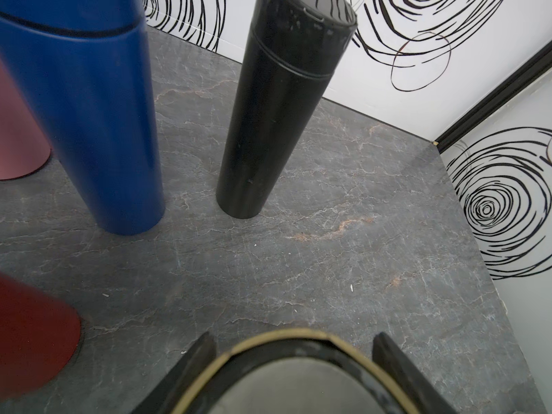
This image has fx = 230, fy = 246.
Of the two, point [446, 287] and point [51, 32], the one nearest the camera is point [51, 32].
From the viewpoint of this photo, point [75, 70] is 11.3 cm away.
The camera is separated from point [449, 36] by 43.4 cm.
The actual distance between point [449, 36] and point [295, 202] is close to 45.0 cm.
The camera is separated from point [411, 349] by 29.7 cm.
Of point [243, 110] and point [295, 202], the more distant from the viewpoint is point [295, 202].
